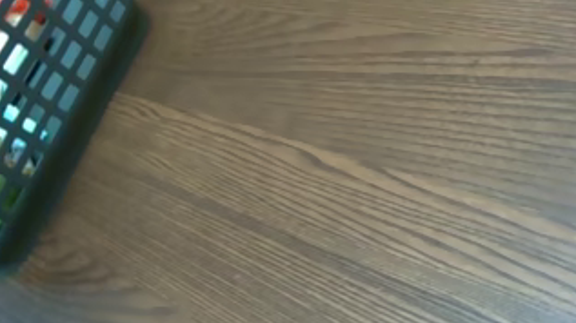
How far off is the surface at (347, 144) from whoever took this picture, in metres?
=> 0.463 metres
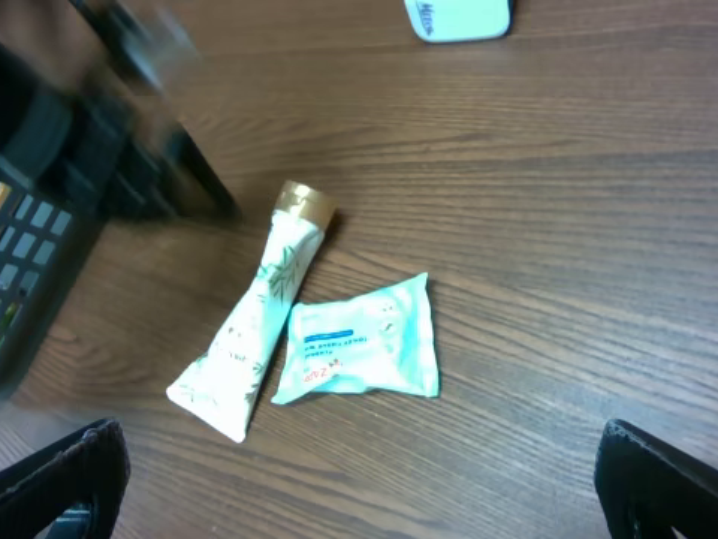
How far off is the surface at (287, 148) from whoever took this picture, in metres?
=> 0.486 metres
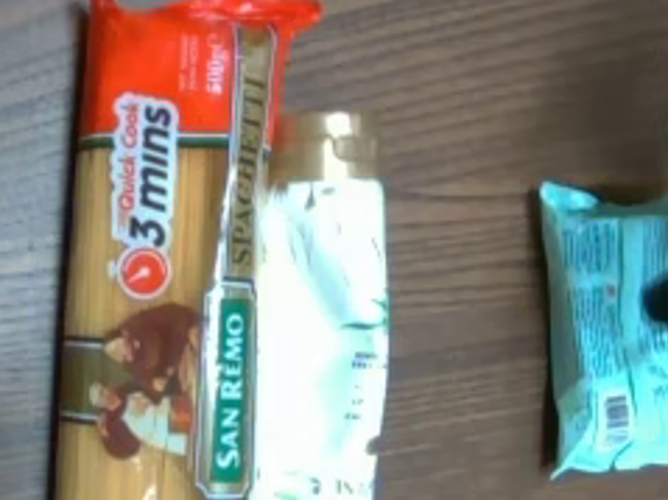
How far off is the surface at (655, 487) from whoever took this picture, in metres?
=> 0.476 metres
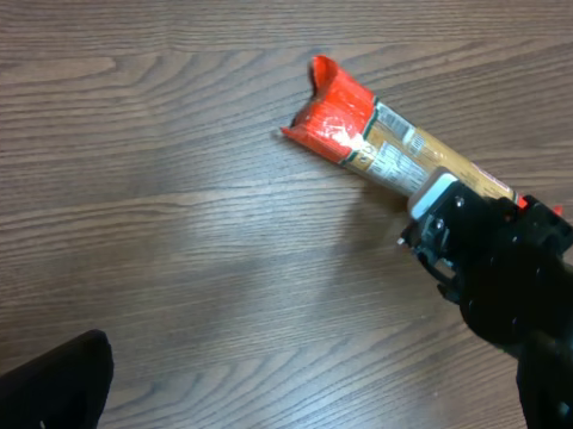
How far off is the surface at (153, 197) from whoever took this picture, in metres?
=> 0.346 metres
